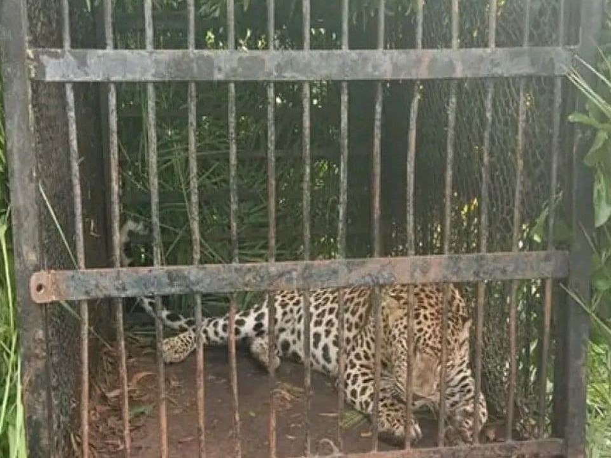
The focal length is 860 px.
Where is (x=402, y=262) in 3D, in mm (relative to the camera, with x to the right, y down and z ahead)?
(285, 97, 2523)

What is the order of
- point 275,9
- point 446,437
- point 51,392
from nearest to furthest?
point 51,392
point 446,437
point 275,9

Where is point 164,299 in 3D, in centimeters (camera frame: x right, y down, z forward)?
(-73, 36, 442)

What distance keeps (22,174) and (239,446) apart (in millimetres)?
1008

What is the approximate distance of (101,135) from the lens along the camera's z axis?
3918 millimetres

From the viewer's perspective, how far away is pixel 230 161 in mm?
2416

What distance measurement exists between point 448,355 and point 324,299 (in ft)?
2.96

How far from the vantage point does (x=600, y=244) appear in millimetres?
2686

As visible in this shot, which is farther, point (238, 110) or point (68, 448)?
point (238, 110)

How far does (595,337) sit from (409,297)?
2.27 ft

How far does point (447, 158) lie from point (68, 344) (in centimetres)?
137

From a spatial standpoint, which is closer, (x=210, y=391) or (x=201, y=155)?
(x=210, y=391)

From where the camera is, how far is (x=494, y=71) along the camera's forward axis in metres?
2.46

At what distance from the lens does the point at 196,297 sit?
2.47 metres

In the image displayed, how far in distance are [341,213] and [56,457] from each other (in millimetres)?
1069

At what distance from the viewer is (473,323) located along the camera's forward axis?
3.51 metres

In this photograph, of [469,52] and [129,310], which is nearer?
[469,52]

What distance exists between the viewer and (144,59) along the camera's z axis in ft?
7.55

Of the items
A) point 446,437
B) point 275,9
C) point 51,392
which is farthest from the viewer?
point 275,9

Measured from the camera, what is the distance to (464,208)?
10.9 feet

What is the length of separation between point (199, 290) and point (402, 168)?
1.87 meters

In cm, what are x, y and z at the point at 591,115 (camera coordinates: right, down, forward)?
(84, -33, 251)

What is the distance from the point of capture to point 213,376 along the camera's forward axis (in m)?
3.77
